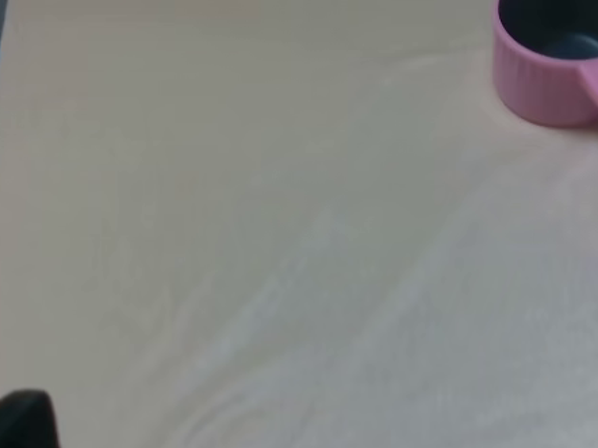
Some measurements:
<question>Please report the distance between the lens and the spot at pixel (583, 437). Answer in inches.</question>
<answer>14.7 inches.</answer>
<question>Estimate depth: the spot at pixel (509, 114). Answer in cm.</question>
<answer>48.9 centimeters.</answer>
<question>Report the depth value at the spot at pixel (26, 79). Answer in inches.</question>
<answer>22.0 inches.</answer>
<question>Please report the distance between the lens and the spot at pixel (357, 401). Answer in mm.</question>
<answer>399 millimeters.</answer>
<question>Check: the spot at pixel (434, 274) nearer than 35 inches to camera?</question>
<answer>Yes.</answer>
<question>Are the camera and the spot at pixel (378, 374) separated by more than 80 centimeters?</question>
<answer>No.</answer>
